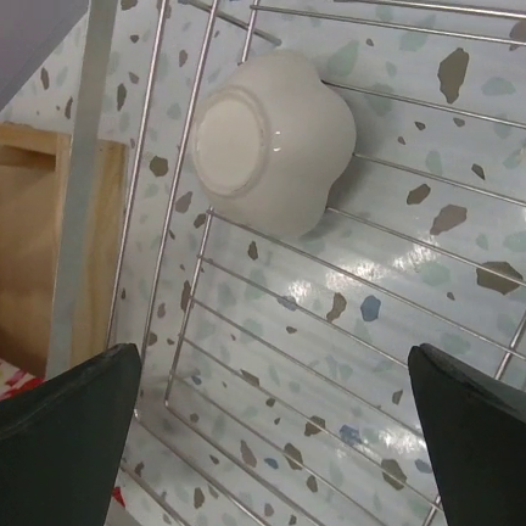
**Question:** 4 cm: is the white bowl wider than that? Return a boolean.
**Answer:** true

**Question:** How far does the camera sit from the dish rack in centimeters?
**Answer:** about 33.4 cm

